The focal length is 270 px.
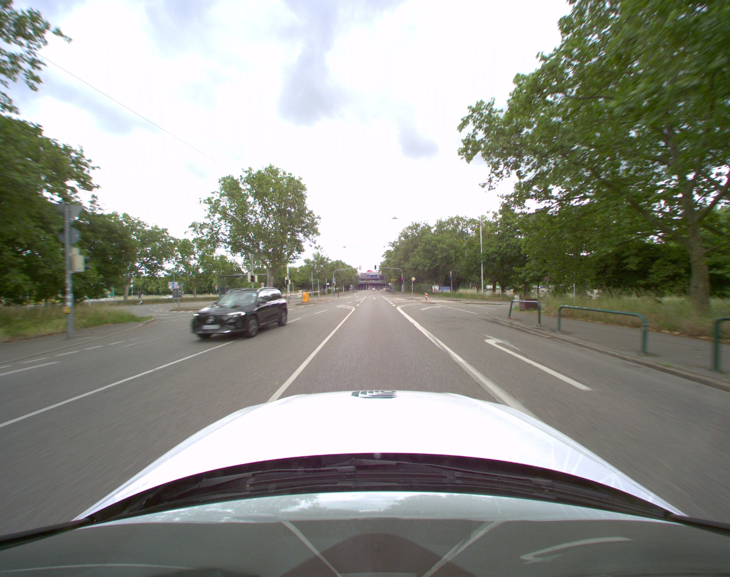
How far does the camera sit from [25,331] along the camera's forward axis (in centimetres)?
1007

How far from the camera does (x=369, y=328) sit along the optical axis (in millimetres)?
10332

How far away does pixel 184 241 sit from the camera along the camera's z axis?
53.1 m

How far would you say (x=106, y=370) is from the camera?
5.72m

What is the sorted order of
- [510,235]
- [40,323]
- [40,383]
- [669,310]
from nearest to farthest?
[40,383], [669,310], [40,323], [510,235]

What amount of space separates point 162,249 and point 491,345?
53845 mm

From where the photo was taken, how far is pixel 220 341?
867cm

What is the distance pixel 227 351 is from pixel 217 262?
56057 millimetres

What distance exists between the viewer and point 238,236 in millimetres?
30141

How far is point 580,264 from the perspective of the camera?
1997 cm

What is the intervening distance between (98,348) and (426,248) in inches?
1815

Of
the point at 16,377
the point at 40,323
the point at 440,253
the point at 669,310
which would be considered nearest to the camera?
the point at 16,377

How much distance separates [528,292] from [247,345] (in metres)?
41.5

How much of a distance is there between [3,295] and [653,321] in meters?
35.2

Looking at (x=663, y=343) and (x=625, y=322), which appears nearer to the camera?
(x=663, y=343)

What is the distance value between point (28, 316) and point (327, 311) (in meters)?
13.5

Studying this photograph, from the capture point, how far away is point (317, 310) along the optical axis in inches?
805

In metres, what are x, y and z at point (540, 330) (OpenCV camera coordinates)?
(5.67, 1.45, 9.10)

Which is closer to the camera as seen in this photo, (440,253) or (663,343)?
(663,343)

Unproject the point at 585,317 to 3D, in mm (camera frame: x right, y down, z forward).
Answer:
(9153, 1284, 11621)

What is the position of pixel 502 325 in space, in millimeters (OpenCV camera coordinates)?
(5297, 1519, 10913)

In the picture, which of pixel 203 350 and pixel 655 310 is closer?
pixel 203 350

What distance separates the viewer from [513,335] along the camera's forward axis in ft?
28.3
